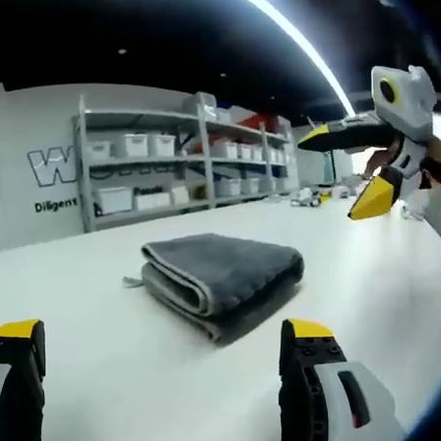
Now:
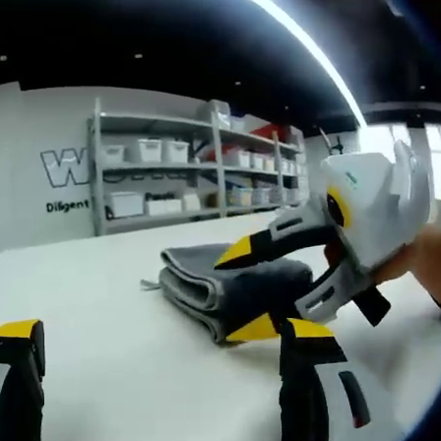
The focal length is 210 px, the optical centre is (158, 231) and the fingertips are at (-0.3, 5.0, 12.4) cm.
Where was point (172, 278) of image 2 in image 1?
[156, 273]
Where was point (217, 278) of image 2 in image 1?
[203, 270]
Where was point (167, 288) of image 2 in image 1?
[152, 285]
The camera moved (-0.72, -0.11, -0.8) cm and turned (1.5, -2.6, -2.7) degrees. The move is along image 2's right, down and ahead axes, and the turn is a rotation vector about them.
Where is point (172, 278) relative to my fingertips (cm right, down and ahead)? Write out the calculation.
Match in image 1: (156, 273)
Lens distortion: small
With the camera's turn undone = (156, 273) rotated by (-1.5, 2.6, 2.7) degrees = (163, 279)
Parallax in x = 163 − 172 = -9 px, too small to triangulate
Depth ≈ 27.1 cm
Right of the camera ≈ 1.9 cm
Down from the camera ≈ 6.2 cm
Offset = (right, down, depth) − fingertips = (1.9, 6.2, 27.1) − (-0.3, 5.0, 12.4) = (2.2, 1.2, 14.7) cm
Would closing now pinch that exact spot? no
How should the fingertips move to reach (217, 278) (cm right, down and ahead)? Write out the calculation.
Match in image 1: (203, 270)
Lens distortion: small
With the camera's turn undone = (203, 270) rotated by (-1.5, 2.6, 2.7) degrees = (211, 279)
Parallax in x = 211 − 217 = -6 px, too small to triangulate
Depth ≈ 20.2 cm
Right of the camera ≈ 5.9 cm
Down from the camera ≈ 4.7 cm
Offset = (right, down, depth) − fingertips = (5.9, 4.7, 20.2) − (-0.3, 5.0, 12.4) = (6.2, -0.3, 7.8) cm
Would closing now pinch that exact spot? no
